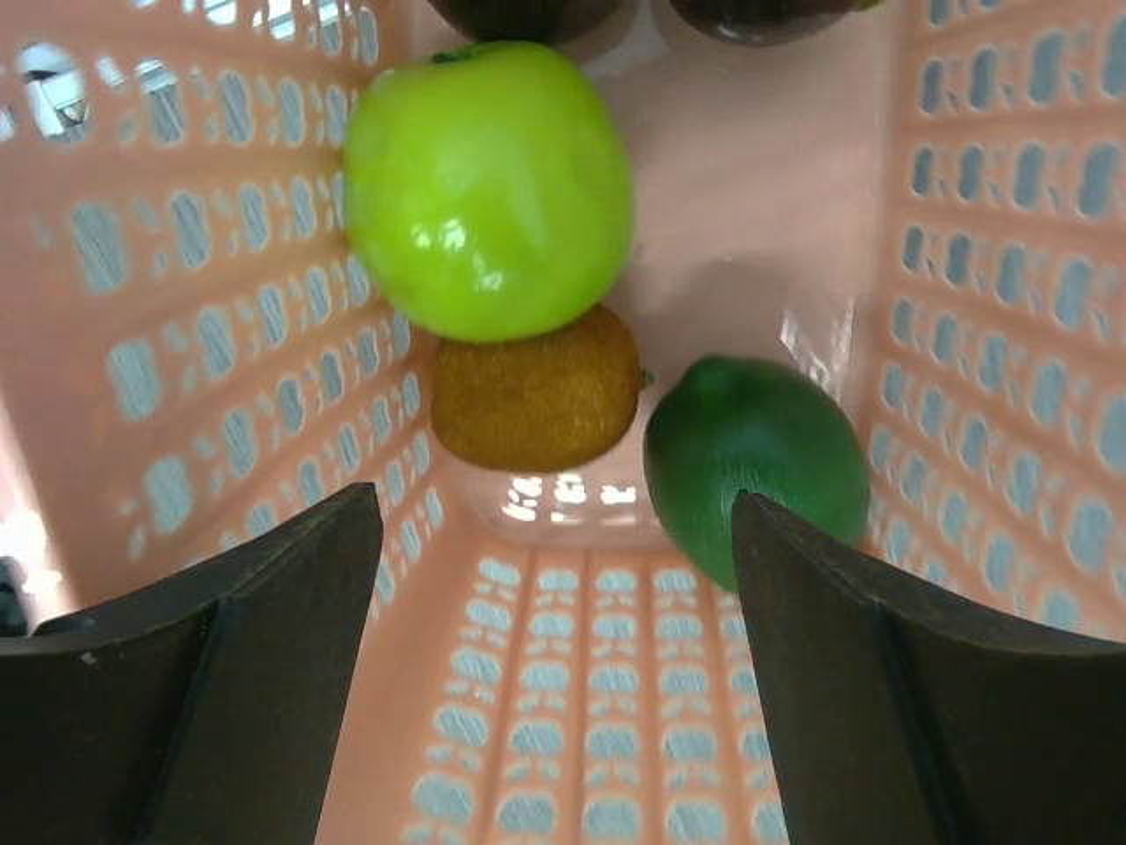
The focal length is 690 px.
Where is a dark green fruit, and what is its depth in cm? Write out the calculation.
Position in the image: (757, 465)
Endpoints: (651, 501), (849, 425)
Apparent span = √((849 - 651)² + (501 - 425)²) = 212 px
True span ≈ 6.4 cm
Depth = focal length · true span / apparent span = 690 · 6.4 / 212 = 20.8 cm
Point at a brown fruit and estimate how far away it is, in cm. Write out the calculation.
Position in the image: (537, 389)
Endpoints: (431, 421), (645, 373)
Apparent span = √((645 - 431)² + (421 - 373)²) = 219 px
True span ≈ 7.0 cm
Depth = focal length · true span / apparent span = 690 · 7.0 / 219 = 22.1 cm
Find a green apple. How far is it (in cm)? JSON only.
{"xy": [488, 187], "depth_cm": 16.2}
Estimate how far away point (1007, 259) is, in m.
0.162
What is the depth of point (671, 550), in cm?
27.1
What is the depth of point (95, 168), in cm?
10.8
